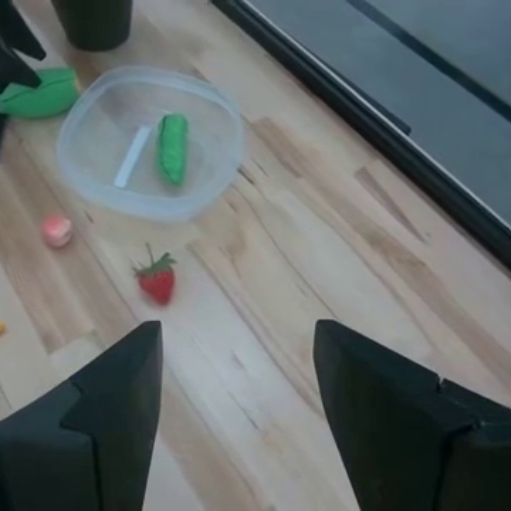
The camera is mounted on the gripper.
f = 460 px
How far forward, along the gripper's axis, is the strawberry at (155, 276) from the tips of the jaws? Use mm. 274 mm
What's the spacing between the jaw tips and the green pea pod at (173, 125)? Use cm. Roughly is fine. 40 cm
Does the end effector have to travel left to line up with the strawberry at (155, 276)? Yes
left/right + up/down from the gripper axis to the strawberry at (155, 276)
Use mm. Left by 46 mm, down by 100 mm
